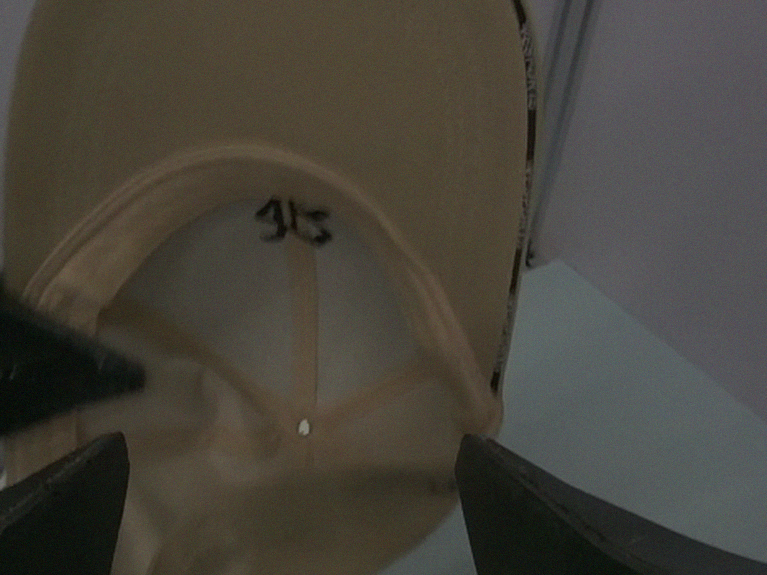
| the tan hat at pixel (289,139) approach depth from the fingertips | 11 centimeters |
